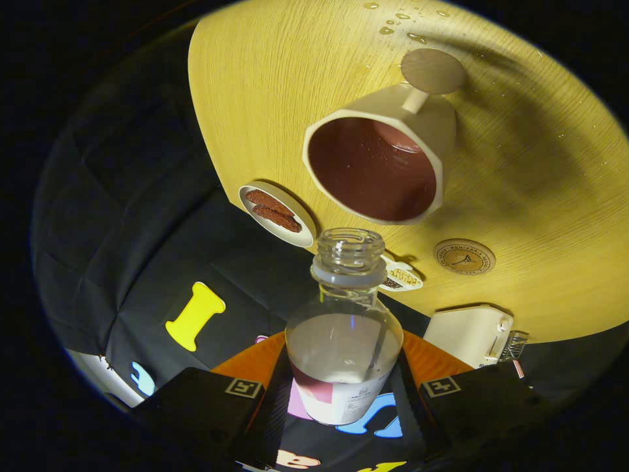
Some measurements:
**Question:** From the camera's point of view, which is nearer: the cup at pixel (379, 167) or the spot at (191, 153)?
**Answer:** The cup at pixel (379, 167)

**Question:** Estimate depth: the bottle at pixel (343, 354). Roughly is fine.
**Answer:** Roughly 8 centimeters

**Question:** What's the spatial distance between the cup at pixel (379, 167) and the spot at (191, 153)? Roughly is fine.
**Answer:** Roughly 89 centimeters

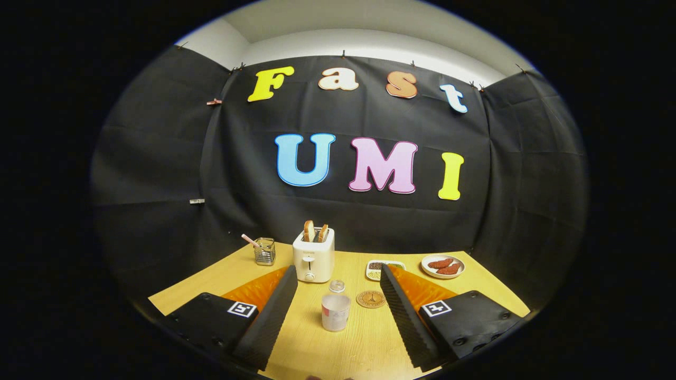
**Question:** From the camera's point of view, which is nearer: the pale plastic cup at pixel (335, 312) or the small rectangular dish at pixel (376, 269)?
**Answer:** The pale plastic cup

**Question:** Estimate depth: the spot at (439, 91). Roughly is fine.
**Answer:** Roughly 84 centimeters

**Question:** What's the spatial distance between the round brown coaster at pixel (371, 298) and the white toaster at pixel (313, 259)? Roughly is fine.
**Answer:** Roughly 22 centimeters

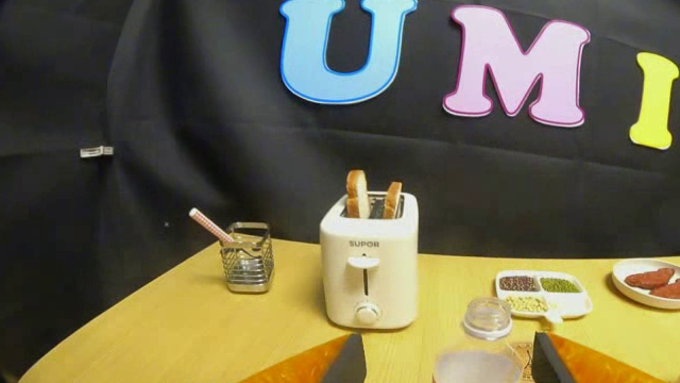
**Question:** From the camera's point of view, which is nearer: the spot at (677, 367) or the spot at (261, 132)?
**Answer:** The spot at (677, 367)

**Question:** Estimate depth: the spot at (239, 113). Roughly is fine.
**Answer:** Roughly 76 centimeters

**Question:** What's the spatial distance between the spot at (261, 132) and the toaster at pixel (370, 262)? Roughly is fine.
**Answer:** Roughly 50 centimeters

